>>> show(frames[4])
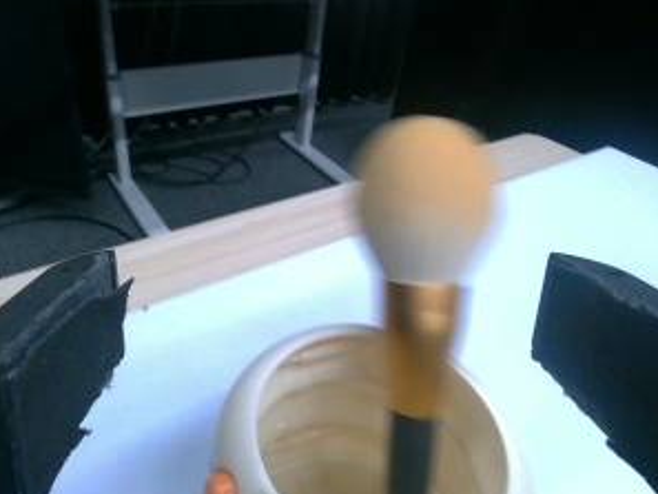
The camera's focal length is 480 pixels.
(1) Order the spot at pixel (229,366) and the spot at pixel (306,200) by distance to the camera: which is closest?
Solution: spot at pixel (229,366)
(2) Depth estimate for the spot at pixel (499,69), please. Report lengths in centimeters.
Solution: 131.4
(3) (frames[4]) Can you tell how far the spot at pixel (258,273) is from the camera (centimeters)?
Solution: 35.5
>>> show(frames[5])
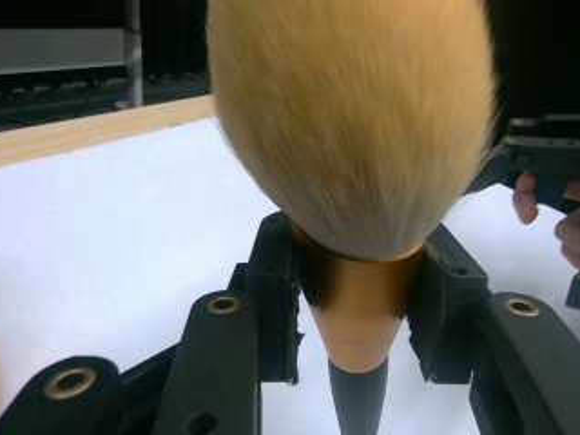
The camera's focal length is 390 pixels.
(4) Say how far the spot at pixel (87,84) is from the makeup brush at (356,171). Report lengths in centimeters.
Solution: 239.3
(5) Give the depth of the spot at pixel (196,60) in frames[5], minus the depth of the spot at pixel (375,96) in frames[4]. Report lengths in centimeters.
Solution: -33.9
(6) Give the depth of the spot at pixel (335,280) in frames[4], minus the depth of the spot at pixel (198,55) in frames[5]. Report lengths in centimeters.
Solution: -173.2
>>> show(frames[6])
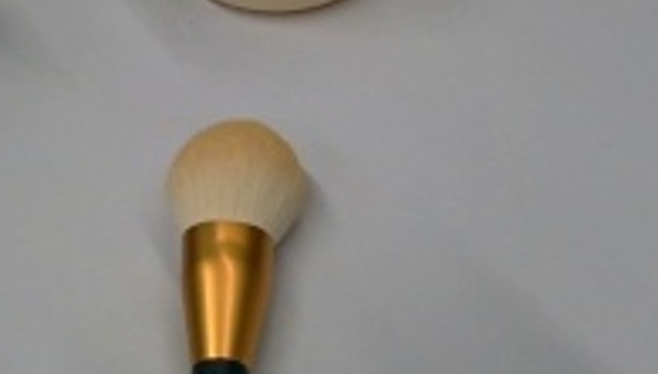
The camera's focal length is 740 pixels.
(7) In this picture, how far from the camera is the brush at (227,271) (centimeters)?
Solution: 22.2
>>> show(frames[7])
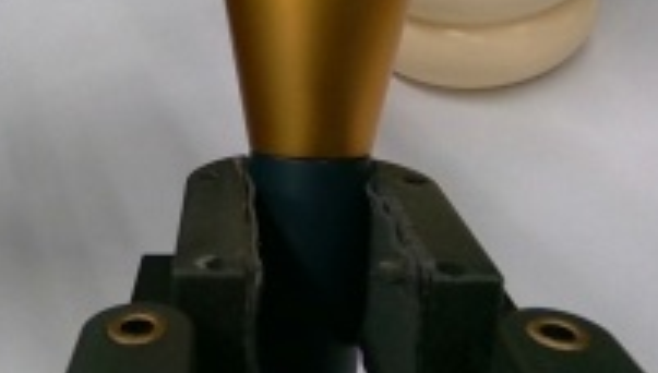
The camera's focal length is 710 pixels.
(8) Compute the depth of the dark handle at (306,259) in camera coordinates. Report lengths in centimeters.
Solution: 8.1
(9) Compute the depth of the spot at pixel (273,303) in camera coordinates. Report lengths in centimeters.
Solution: 8.4
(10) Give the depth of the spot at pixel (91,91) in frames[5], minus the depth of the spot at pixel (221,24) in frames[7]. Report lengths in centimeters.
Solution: 170.0
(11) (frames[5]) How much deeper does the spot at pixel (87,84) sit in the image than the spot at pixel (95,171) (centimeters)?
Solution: 173.2
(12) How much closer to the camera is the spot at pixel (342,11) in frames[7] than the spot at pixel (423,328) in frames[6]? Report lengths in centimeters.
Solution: 16.3
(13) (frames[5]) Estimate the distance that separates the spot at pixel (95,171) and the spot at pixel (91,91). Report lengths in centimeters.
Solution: 198.9
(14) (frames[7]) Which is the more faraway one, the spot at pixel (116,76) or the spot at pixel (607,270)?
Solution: spot at pixel (116,76)
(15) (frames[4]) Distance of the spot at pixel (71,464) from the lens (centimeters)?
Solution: 22.5
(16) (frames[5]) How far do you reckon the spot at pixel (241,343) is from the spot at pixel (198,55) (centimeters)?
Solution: 226.0
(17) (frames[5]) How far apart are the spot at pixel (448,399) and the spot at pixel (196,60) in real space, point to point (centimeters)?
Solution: 223.5
